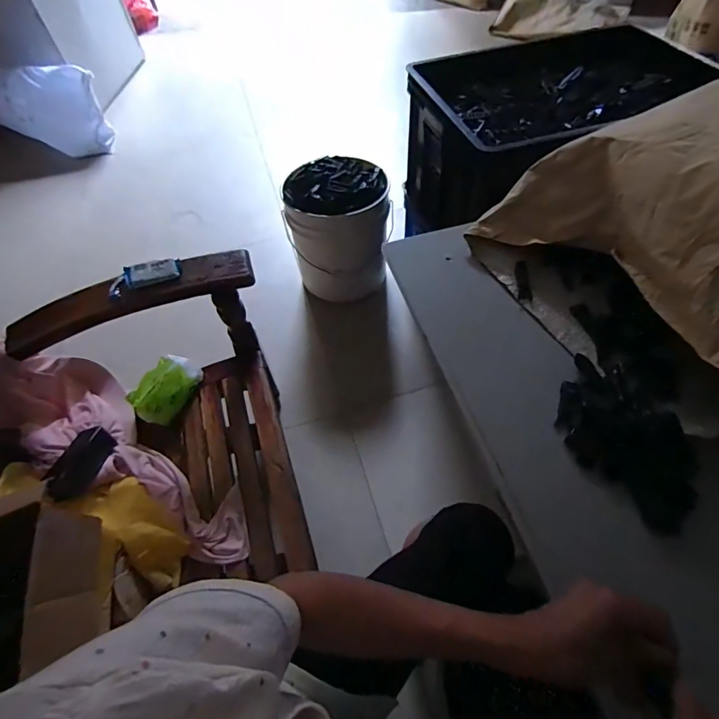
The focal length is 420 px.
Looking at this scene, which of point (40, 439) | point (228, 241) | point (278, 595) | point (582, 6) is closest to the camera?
point (278, 595)

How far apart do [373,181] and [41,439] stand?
0.893m

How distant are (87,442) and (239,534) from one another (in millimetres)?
310

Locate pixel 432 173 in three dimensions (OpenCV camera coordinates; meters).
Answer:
(0.158, -0.403, 0.907)

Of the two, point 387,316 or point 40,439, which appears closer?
point 40,439

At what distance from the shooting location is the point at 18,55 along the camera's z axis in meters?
1.394

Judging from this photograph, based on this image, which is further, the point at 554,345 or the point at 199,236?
the point at 199,236

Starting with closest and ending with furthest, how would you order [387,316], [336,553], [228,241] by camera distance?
1. [336,553]
2. [387,316]
3. [228,241]

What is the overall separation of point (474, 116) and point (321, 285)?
1.811ft

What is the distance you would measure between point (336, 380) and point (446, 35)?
2149mm

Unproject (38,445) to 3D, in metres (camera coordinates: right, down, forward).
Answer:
(-0.555, 0.148, 0.725)

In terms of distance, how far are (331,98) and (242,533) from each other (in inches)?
76.40

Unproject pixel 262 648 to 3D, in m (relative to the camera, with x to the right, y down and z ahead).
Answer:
(-0.068, 0.200, 0.292)

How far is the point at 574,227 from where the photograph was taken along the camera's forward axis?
0.586 meters

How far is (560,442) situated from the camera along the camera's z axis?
47.8 cm

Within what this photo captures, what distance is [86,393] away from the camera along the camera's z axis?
0.808 metres

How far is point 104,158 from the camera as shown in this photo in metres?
1.555

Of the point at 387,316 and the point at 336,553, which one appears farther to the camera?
the point at 387,316

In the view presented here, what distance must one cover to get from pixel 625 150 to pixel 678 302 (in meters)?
0.207

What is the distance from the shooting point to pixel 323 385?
1152 millimetres

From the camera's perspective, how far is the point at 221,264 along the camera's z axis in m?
0.719

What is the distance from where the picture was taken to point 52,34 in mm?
1425

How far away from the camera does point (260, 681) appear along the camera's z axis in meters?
0.235
